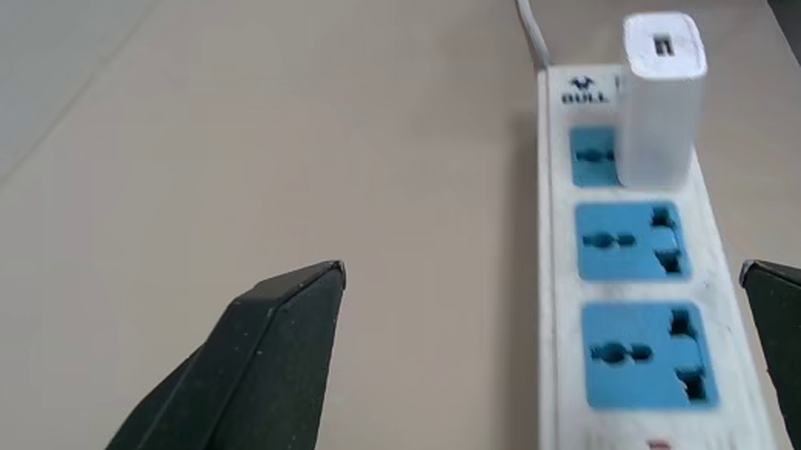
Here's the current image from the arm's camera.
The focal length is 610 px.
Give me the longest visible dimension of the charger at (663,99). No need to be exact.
about 6 centimeters

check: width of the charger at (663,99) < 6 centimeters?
yes

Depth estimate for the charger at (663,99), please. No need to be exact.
about 18 centimeters

